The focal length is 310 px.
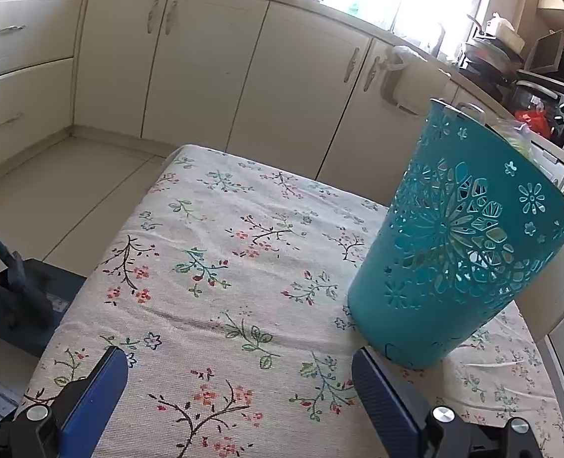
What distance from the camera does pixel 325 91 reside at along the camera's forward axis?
1.028m

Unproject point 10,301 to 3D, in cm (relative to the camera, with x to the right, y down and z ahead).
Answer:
(-49.1, 11.8, 38.6)

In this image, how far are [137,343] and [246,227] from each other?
141 mm

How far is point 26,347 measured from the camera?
40.5 cm

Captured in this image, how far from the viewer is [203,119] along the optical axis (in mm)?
1115

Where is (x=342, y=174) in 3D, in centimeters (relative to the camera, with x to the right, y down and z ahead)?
(24.3, -21.7, 120.0)

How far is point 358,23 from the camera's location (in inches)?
34.51

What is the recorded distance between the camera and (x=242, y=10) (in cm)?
87.6

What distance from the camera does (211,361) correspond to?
148 millimetres

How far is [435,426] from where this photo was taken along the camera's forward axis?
0.209 ft

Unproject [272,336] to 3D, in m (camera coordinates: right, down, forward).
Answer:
(-0.005, 0.065, 0.178)

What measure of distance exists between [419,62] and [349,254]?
86.2cm

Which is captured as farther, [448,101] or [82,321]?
[448,101]

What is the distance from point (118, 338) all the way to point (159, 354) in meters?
0.024

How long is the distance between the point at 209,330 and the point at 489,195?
0.169m

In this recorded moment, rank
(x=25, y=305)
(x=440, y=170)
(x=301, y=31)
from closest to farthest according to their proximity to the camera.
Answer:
1. (x=440, y=170)
2. (x=25, y=305)
3. (x=301, y=31)

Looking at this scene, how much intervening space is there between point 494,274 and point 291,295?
0.449 ft

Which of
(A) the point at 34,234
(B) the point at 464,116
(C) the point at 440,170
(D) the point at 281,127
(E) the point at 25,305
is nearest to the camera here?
(B) the point at 464,116

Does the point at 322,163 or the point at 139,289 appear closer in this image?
the point at 139,289

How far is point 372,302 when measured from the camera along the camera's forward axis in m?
0.202

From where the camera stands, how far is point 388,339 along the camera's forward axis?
19.3 centimetres

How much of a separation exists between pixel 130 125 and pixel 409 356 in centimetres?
130.1

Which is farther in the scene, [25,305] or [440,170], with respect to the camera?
[25,305]
